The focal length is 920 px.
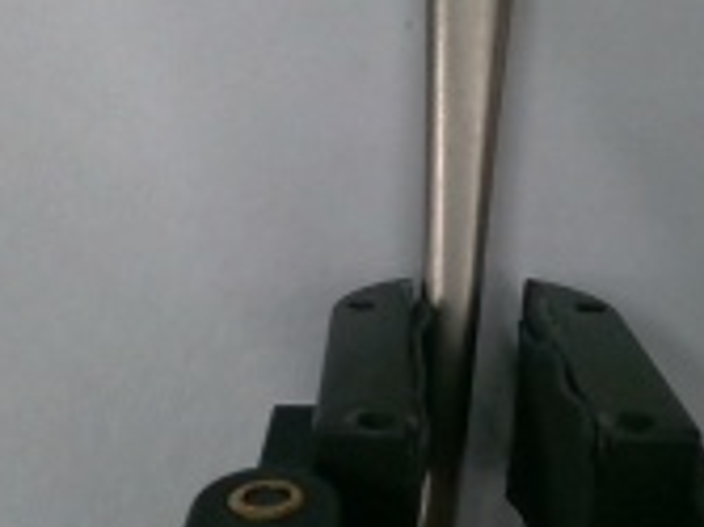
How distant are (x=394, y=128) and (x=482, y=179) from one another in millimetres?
12

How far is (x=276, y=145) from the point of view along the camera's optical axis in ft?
0.35

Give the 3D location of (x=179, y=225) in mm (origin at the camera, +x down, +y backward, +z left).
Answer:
(-4, -108, 20)

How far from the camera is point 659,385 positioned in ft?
0.24

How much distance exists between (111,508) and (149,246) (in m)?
0.03

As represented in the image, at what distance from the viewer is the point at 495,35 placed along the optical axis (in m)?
0.10

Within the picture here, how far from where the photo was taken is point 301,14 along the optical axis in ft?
0.35

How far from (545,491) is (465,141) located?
4.3 cm

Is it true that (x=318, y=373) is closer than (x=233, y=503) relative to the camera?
No

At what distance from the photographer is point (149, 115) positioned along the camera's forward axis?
0.351 feet

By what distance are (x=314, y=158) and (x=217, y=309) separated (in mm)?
21

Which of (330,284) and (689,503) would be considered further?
(330,284)

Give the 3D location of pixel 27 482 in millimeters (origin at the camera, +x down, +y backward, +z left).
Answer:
(26, -110, 39)

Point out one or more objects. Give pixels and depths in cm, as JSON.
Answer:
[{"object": "fork", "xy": [474, 56], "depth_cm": 10.4}]

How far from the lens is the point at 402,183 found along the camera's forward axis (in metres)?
0.11

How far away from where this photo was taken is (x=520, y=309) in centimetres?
9.2

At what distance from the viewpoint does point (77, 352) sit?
0.357 ft
